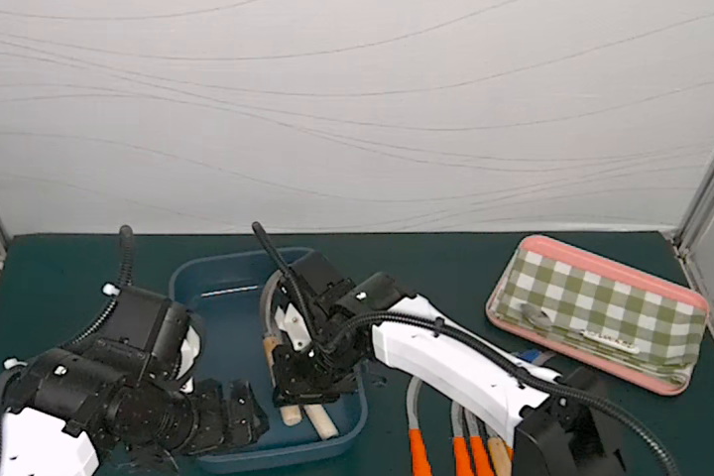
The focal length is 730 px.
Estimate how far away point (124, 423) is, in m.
0.54
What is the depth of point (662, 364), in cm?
106.2
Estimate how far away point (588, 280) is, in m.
1.17
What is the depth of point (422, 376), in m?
0.68
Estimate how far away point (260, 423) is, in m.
0.75
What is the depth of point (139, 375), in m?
0.58
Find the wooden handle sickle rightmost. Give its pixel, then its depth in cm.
(322, 422), 99.3 cm
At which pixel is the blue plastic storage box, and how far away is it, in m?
(221, 290), 1.135 m
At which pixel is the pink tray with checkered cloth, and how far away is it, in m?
(631, 323), 1.120 m
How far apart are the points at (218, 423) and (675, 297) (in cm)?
83.2
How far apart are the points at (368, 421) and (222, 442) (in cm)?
30.4
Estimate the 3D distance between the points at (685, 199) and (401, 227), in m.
0.48
